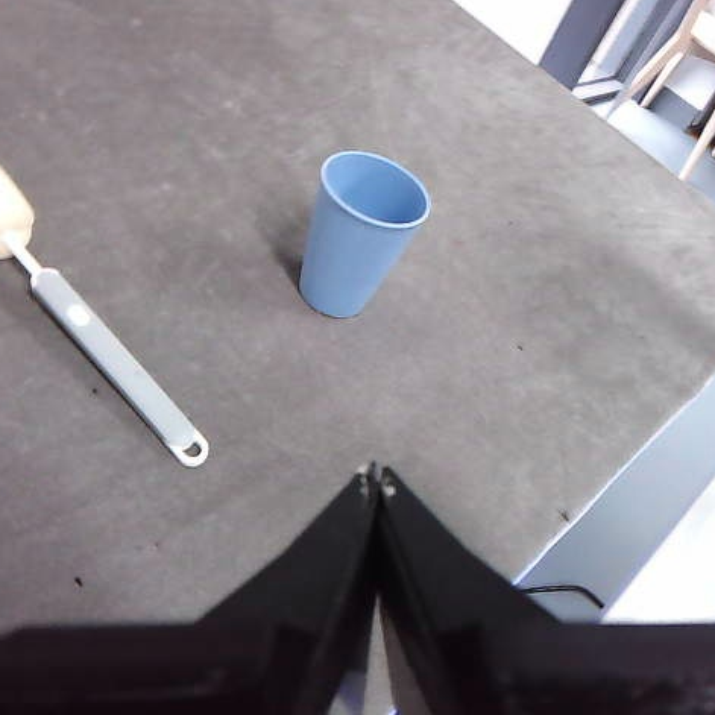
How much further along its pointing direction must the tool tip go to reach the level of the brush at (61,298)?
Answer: Around 31.1 cm.
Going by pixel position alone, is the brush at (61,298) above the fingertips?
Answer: Yes.
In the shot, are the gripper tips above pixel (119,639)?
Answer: Yes.
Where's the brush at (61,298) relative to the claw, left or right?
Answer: Left.
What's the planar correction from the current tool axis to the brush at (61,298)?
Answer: 20.0 cm to the left, 5.1 cm down.
